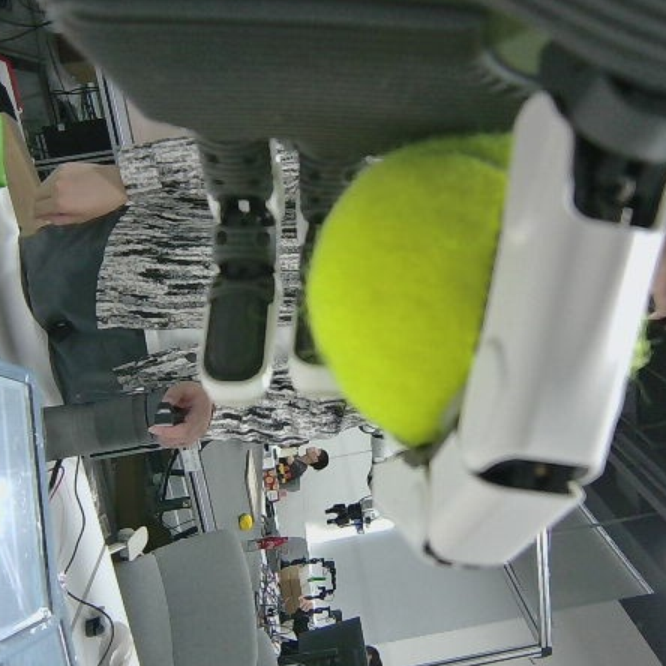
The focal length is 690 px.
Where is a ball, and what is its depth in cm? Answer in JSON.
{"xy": [401, 269], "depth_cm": 10.4}
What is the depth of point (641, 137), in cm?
7.2
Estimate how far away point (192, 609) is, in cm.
210.3
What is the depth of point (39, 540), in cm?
78.5
